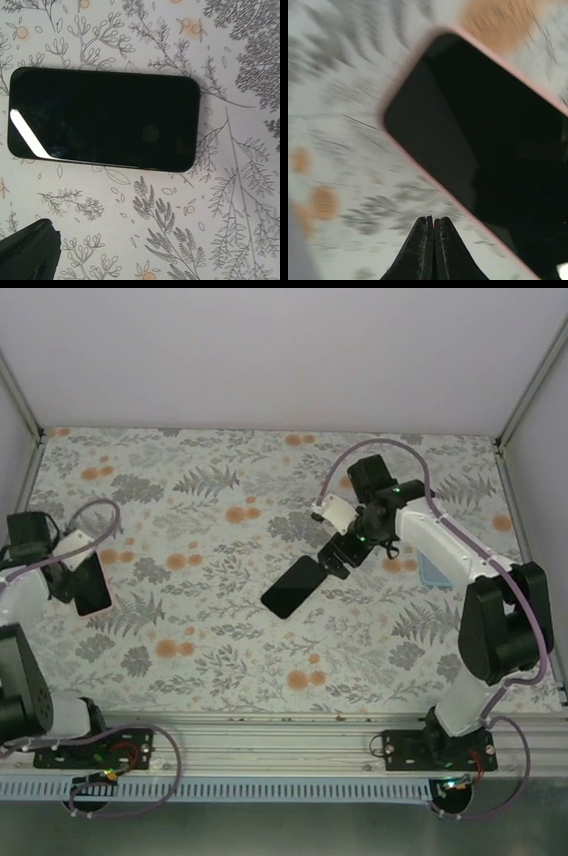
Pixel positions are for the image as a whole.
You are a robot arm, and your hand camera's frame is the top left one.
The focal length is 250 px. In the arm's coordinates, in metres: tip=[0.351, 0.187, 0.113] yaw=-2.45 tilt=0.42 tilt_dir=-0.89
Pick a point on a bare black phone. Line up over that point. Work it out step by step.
Bare black phone: pixel (103, 121)
Spot straight below the gripper: (180, 182)
Error right in the picture ≈ -0.057 m
Error up in the picture ≈ 0.049 m
Picture right, in the arm's axes = (cos(yaw), sin(yaw)) = (cos(-2.45), sin(-2.45)) = (-0.770, -0.638)
Picture up, in the arm's axes = (-sin(yaw), cos(yaw)) = (0.638, -0.770)
Move = error right × picture right + error up × picture up = -0.057 × (-0.770, -0.638) + 0.049 × (0.638, -0.770) = (0.075, -0.001) m
New position = tip + move = (0.351, 0.187) + (0.075, -0.001) = (0.426, 0.186) m
Length of the move = √(0.075² + (-0.001)²) = 0.075 m
Lined up before moving (within 0.02 m)? 0.075 ≥ 0.02, so no
